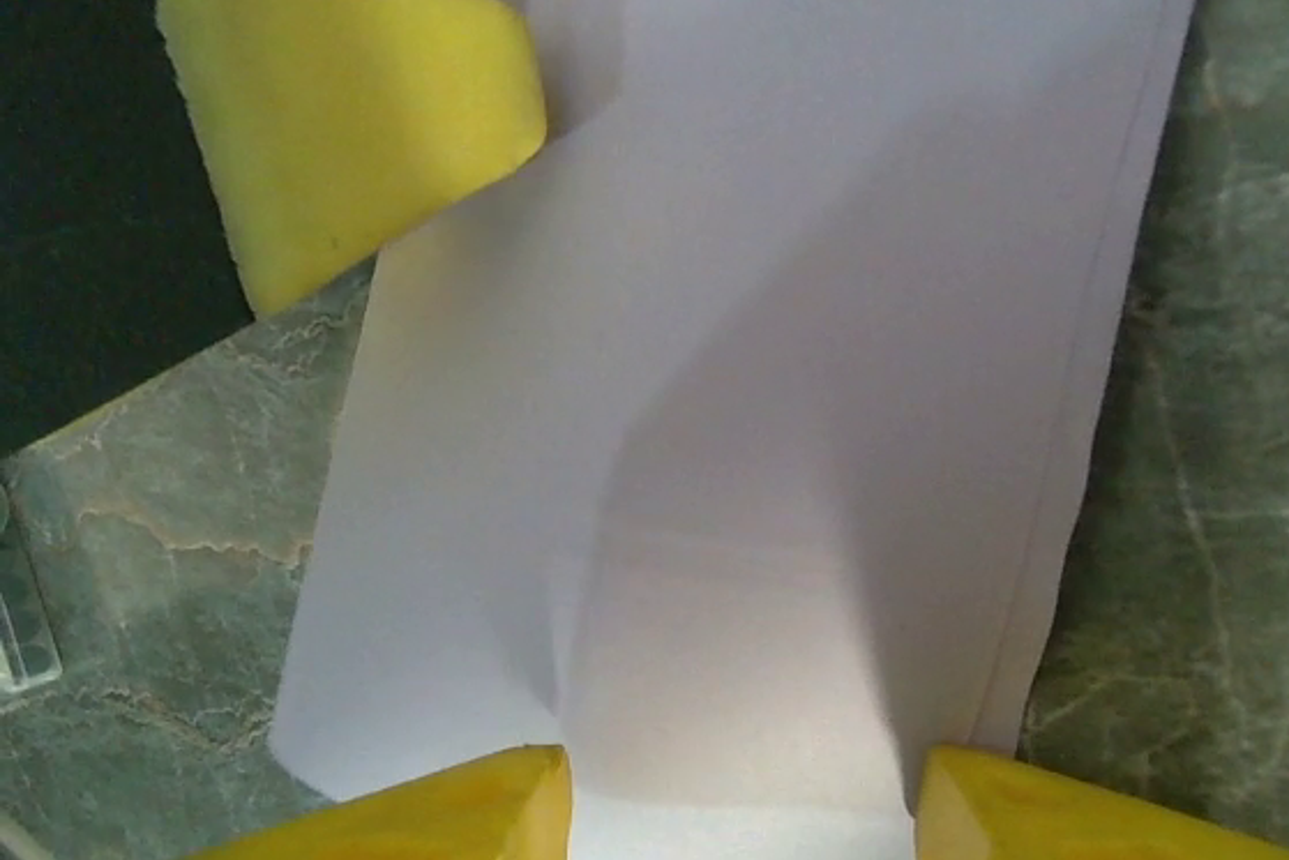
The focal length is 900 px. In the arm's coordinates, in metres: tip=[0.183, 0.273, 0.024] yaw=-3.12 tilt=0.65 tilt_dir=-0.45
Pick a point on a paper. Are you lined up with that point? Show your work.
Paper: at (709, 471)
Spot straight below the gripper: (794, 755)
Gap right in the image ≈ -0.011 m
Gap up in the image ≈ 0.031 m
Image right, in the arm's axes = (cos(yaw), sin(yaw)) = (cos(-3.12), sin(-3.12)) = (-1.000, -0.022)
Image up, in the arm's axes = (-sin(yaw), cos(yaw)) = (0.022, -1.000)
Move = gap right × image right + gap up × image up = -0.011 × (-1.000, -0.022) + 0.031 × (0.022, -1.000) = (0.012, -0.031) m
Target = tip + move = (0.183, 0.273) + (0.012, -0.031) = (0.195, 0.242) m
Length of the move = √(0.012² + (-0.031)²) = 0.033 m
Lined up (within 0.02 m)? 0.033 ≥ 0.02, so no
